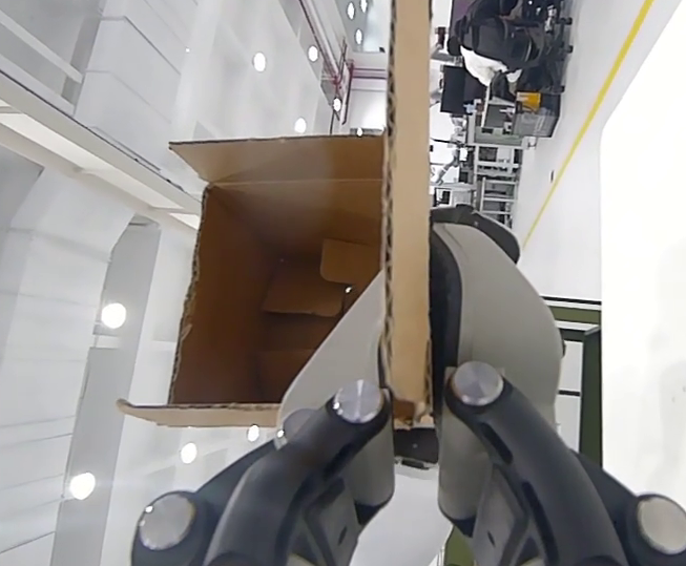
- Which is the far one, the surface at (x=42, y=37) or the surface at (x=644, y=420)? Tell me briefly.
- The surface at (x=42, y=37) is further.
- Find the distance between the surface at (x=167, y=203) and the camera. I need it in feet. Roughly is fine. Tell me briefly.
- Maybe 16 ft.
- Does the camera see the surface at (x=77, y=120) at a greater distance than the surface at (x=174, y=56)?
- No.
